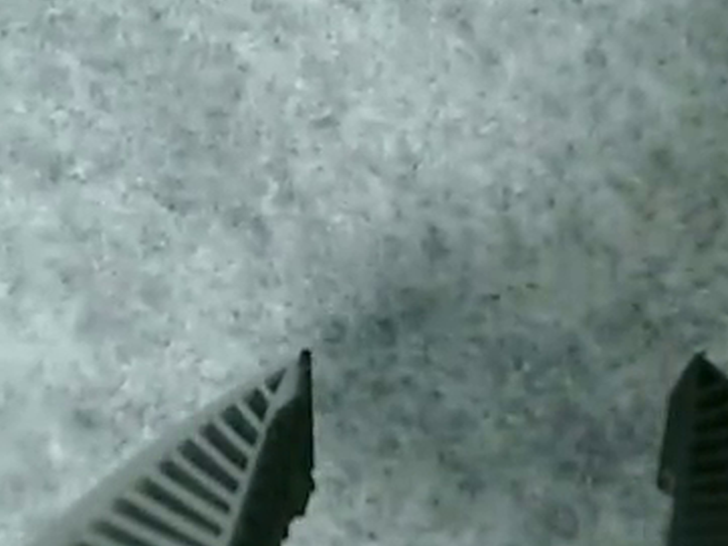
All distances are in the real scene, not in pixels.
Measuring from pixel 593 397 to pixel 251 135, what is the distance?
68 millimetres

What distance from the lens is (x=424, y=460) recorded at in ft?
0.499

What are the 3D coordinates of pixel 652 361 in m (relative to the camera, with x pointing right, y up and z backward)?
(0.046, -0.014, -0.146)

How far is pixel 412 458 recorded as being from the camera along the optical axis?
0.500 feet

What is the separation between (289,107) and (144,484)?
0.198 feet

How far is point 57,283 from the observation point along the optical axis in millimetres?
145

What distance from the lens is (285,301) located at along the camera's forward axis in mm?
145

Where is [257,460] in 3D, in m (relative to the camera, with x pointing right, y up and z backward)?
(-0.012, -0.021, -0.105)

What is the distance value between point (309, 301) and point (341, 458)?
0.028 meters

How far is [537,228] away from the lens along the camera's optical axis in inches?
5.50

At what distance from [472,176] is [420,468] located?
0.163 ft

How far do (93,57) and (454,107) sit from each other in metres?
0.054

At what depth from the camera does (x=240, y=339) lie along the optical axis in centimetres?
14.7

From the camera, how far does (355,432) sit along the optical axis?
0.495 feet

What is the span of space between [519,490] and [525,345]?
26mm

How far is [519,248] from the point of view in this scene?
0.462 feet

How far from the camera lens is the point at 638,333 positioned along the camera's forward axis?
144 mm

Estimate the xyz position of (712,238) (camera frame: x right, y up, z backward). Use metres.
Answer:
(0.053, 0.005, -0.140)
